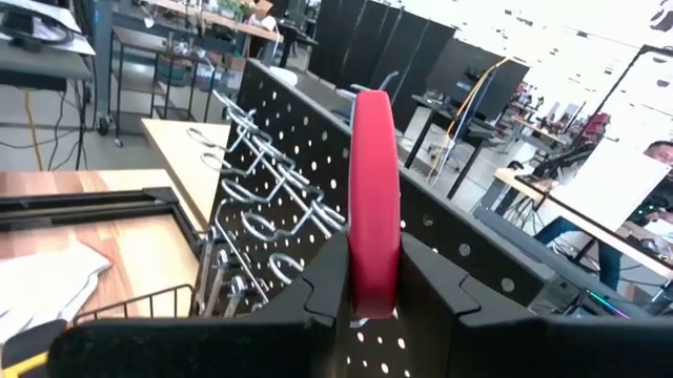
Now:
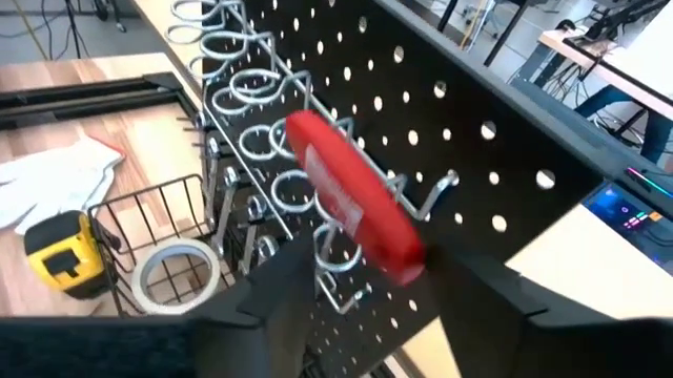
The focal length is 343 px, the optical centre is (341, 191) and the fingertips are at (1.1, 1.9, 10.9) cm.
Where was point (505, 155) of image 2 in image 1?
[477, 267]
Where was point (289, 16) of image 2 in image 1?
[307, 159]
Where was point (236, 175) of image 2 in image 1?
[243, 284]
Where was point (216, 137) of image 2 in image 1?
[225, 249]
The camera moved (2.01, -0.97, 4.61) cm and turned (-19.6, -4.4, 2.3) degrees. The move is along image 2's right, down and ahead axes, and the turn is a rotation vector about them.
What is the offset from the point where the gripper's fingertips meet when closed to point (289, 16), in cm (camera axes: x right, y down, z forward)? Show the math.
Match in image 1: (307, 159)
Lens distortion: small
With the camera's turn undone = (307, 159) rotated by (19.6, 4.4, -2.3) degrees = (328, 33)
Parallax in x = 328 − 289 = 39 px
Pixels from centre = 328 − 341 = -13 px
Depth = (focal length × move right − pixels from centre × move ahead) / parallax = (343 × 2.01 − (-13) × 4.61) / 39 = (689.43 − (-59.93)) / 39 = 749.36 / 39 = 19.2 cm
Right of the camera = (x − centre x) × depth / focal length = (289 − 341) × 19.2 / 343 = -2.9 cm
Down from the camera = (y − centre y) × depth / focal length = (16 − 191) × 19.2 / 343 = -9.8 cm
Offset = (right, down, depth) − fingertips = (-2.9, -9.8, 19.2) − (1.1, 1.9, 10.9) = (-4.0, -11.7, 8.3) cm
Would closing now pinch that exact spot? no
